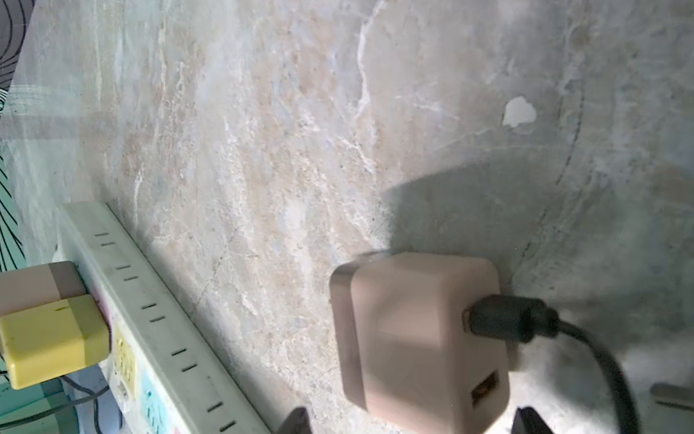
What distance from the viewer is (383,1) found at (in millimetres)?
121

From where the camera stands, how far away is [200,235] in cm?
23.2

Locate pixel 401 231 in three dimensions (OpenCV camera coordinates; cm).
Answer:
(1.9, 0.4, 12.6)

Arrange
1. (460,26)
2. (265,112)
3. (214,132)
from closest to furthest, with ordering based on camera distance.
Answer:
1. (460,26)
2. (265,112)
3. (214,132)

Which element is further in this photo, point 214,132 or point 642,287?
point 214,132

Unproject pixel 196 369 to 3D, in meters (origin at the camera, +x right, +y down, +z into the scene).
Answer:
(-0.081, 0.079, 0.224)

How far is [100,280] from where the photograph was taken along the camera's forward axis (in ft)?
0.89

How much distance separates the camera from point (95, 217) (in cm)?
31.9

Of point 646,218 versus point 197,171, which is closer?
point 646,218

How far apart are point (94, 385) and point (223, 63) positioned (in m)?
0.34

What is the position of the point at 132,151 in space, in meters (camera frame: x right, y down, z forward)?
(-0.147, -0.043, 0.290)

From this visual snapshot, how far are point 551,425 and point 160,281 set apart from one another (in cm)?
25.5

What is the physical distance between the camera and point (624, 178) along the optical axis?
3.08 inches

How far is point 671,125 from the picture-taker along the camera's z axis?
0.07 m

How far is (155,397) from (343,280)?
0.17 meters

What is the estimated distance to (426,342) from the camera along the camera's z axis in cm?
9.1

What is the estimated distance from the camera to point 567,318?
0.298 feet

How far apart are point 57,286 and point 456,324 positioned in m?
0.30

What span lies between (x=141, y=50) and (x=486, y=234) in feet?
0.81

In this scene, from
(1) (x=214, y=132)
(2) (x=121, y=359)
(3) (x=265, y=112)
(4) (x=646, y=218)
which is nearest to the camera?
(4) (x=646, y=218)

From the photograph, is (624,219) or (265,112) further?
(265,112)

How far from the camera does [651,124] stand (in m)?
0.07
